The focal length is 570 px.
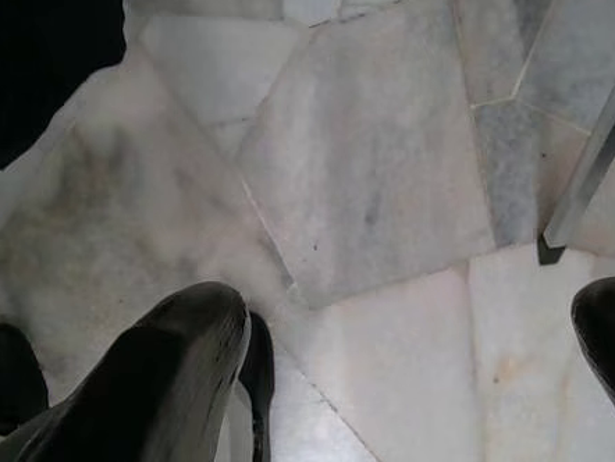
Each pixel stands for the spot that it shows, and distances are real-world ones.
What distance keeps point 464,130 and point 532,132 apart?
3.16 inches

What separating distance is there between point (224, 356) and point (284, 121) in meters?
0.579

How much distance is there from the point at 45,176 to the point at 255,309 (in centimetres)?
28.3

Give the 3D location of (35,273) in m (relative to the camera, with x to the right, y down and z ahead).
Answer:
(-0.308, 0.049, 0.646)

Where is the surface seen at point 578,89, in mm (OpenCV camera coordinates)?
(317, -165, 647)

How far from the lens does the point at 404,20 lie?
0.656 metres

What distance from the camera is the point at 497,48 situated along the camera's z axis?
65.2cm

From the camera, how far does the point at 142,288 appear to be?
2.114ft

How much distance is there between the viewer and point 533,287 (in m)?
0.638

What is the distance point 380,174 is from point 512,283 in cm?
19.8

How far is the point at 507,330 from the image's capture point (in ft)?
2.085

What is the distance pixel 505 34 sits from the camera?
0.652m

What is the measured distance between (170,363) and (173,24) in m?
0.654

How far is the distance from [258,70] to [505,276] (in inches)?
14.64

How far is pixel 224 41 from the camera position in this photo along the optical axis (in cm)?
65.8

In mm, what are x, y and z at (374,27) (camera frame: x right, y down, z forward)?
(79, -235, 656)

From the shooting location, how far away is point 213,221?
2.125ft

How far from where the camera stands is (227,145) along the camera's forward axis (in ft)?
2.140
